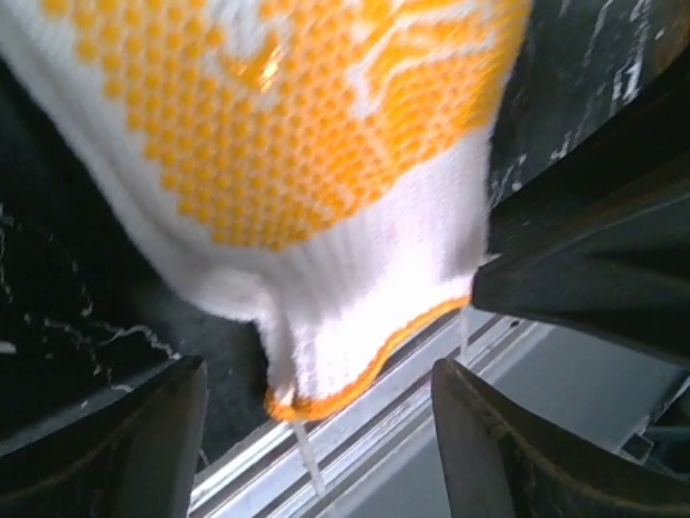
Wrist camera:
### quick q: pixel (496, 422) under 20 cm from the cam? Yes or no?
yes

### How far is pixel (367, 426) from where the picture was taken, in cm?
Roughly 24.8 cm from the viewpoint.

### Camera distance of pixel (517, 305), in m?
Looks like 0.176 m.

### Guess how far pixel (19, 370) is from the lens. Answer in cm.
It's 12.4 cm away.

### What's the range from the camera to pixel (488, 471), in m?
Pixel (488, 471) sits about 0.094 m away.

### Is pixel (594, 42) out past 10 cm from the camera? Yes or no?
yes

